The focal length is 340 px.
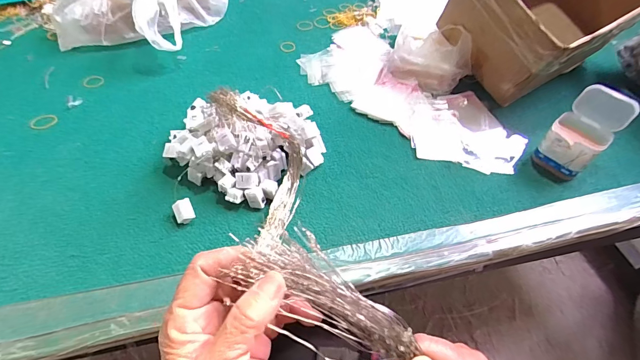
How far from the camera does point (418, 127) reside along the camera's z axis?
20.74 inches

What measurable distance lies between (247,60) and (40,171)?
1.230ft

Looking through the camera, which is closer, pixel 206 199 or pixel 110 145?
pixel 206 199

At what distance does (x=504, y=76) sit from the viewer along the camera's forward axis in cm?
53.9

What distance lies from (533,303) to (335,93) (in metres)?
0.849

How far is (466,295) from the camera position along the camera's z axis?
96.7 centimetres

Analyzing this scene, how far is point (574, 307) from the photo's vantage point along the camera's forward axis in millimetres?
948

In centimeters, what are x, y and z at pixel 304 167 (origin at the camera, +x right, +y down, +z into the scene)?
(-2.1, -1.7, 45.0)

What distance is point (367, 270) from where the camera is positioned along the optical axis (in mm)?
390

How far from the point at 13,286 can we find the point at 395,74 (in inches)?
23.52

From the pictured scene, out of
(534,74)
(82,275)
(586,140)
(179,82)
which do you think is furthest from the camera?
(179,82)

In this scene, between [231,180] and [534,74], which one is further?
[534,74]

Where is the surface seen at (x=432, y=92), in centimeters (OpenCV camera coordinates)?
(19.4, -15.1, 58.6)

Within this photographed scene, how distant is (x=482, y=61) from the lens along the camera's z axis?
0.567m

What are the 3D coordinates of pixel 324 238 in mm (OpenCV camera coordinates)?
(6, 71, 412)

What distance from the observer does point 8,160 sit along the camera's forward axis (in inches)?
18.83

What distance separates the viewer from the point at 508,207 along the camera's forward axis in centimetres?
45.1

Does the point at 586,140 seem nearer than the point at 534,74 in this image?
Yes

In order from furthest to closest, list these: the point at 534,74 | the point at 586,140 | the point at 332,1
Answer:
the point at 332,1, the point at 534,74, the point at 586,140

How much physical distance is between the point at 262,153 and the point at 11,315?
0.307 m

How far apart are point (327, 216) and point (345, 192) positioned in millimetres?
45

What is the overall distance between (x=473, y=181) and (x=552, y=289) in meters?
0.753

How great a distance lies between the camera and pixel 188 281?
0.659ft
